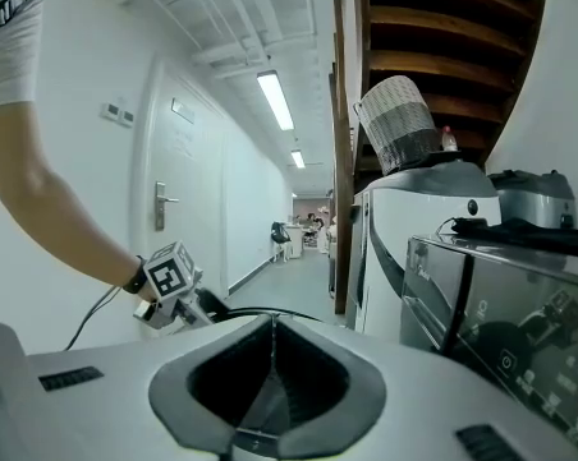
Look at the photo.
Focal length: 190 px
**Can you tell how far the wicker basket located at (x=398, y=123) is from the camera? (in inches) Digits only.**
29.7

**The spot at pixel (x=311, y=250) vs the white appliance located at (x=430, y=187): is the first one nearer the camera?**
No.

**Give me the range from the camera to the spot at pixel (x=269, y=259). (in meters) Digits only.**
3.819

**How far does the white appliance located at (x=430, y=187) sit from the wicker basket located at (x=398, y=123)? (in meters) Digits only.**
0.393

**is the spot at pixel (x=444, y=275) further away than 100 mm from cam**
Yes.

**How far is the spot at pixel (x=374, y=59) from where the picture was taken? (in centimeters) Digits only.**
86.1

